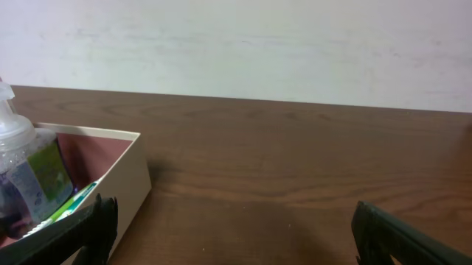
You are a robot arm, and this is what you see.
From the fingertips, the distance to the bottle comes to 25.8 cm.
